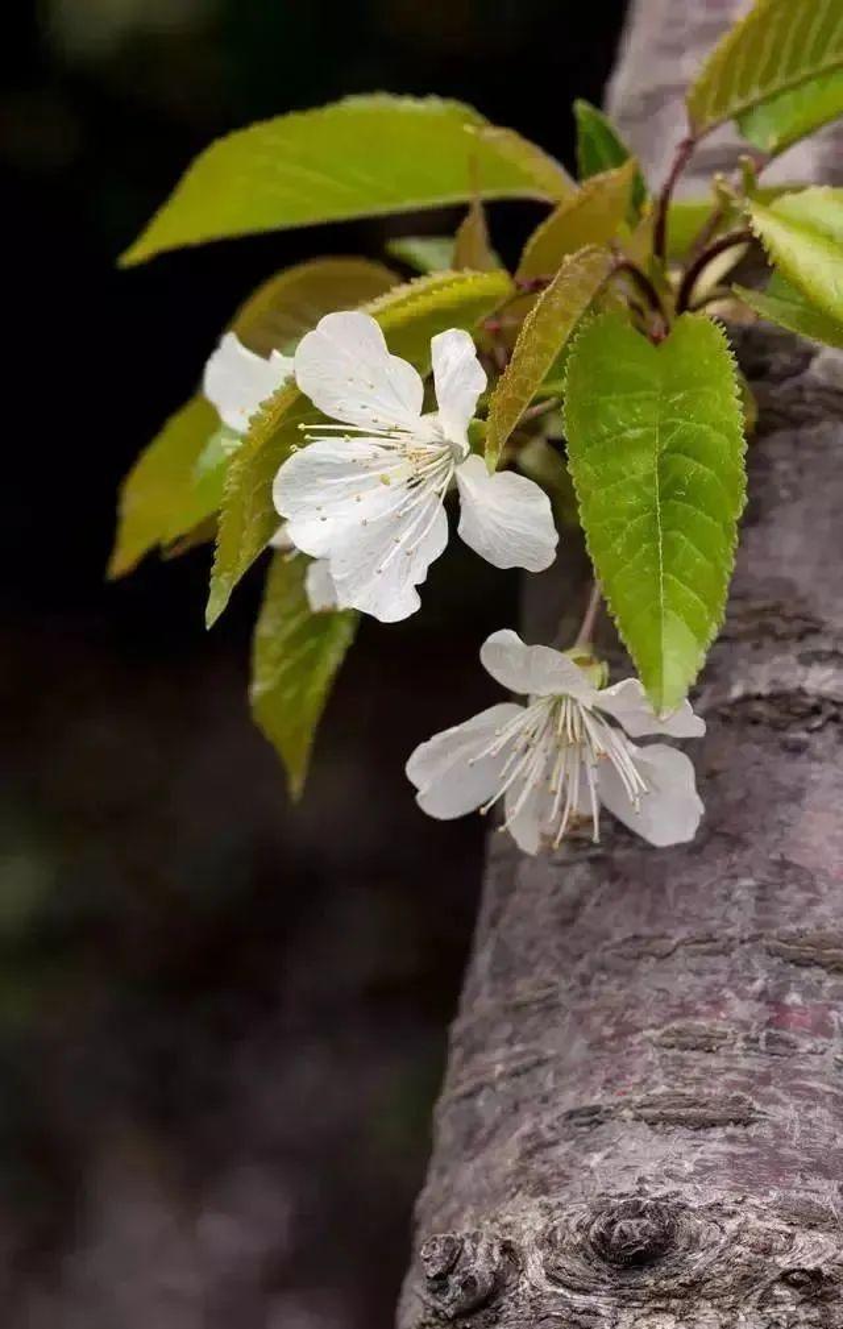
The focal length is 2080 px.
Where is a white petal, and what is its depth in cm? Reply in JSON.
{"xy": [336, 489], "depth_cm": 20.7}
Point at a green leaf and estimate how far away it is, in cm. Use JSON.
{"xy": [348, 169], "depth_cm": 25.4}
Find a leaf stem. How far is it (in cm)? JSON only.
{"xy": [668, 195], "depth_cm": 23.2}
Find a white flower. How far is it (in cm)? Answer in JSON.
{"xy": [398, 469], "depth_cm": 21.0}
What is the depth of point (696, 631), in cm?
19.0
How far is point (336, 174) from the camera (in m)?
0.255
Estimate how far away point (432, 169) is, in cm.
25.5
